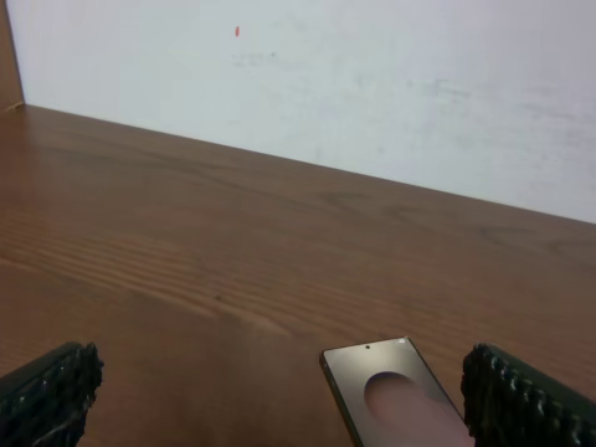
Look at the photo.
pre-approach fingertip alignment for the phone (metres; count right and down as positive)	(0.078, 0.158)
forward gap from the gripper tips along the tool axis to the phone (metres)	0.112
